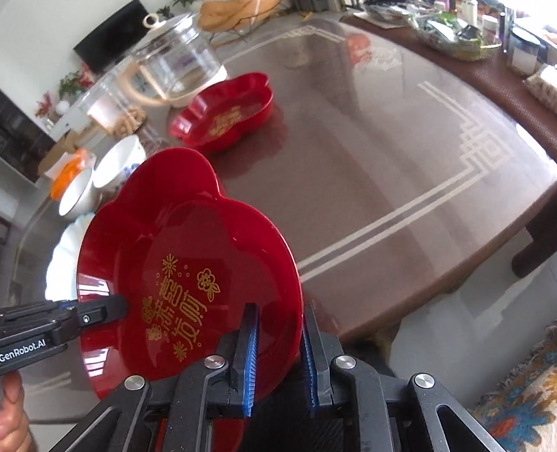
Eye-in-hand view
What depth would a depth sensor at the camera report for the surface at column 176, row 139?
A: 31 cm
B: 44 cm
B
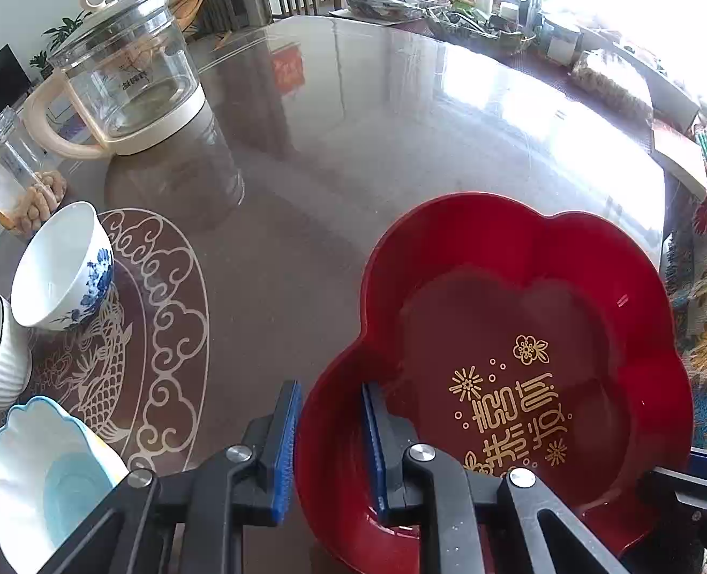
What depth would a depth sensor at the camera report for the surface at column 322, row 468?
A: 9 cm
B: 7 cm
A
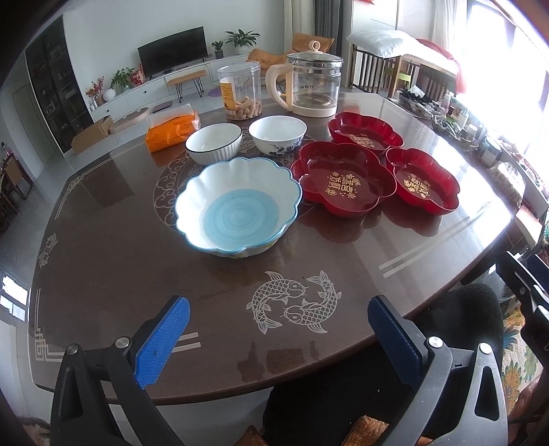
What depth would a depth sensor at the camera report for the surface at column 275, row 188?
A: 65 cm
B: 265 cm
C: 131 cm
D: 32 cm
D
